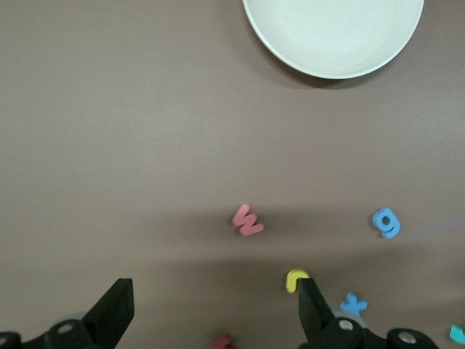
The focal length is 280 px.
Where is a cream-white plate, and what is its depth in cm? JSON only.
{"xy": [330, 39], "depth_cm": 31.2}
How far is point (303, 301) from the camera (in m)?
0.139
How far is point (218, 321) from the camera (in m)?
0.323
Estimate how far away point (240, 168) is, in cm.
31.5
